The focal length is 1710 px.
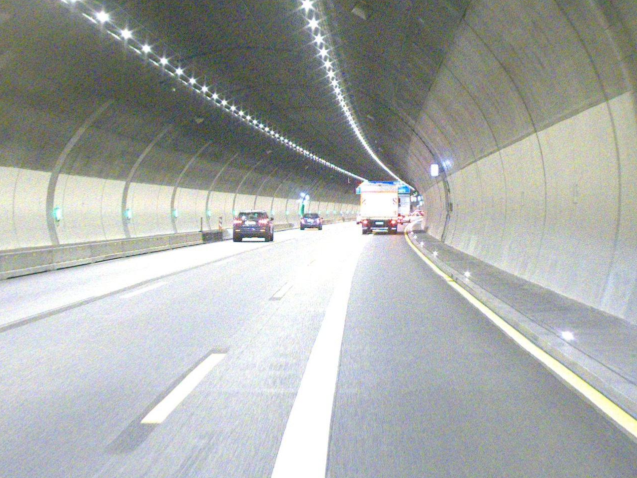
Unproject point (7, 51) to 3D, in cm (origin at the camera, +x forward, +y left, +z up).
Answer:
(4969, 896, 537)

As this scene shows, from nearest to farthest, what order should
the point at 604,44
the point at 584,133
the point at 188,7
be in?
the point at 604,44 → the point at 584,133 → the point at 188,7

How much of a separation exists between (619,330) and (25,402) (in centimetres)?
864

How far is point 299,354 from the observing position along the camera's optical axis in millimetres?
18072

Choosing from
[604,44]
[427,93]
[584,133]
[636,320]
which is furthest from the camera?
[427,93]

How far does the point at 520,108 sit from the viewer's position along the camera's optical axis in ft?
125

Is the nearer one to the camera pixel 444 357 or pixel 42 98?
pixel 444 357

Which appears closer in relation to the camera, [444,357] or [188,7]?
[444,357]

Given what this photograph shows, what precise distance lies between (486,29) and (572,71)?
674cm

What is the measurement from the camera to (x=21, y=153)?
201 ft

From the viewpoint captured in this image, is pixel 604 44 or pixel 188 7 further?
pixel 188 7

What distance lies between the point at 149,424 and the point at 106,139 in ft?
209

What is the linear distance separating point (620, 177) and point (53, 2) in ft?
82.6

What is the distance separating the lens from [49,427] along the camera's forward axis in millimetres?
12210

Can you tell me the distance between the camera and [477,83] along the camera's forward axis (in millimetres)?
43707

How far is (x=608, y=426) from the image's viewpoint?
12.1m

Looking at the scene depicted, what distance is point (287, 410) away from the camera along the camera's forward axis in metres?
13.2

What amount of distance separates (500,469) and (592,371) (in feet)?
19.7

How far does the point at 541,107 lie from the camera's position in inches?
1348

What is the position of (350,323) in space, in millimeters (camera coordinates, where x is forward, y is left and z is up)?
(23109, -422, -1124)

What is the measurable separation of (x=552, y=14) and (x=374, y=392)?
1310cm

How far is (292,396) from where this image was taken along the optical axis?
1414 centimetres

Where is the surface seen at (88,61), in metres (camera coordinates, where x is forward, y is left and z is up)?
(58.67, 7.83, 6.01)
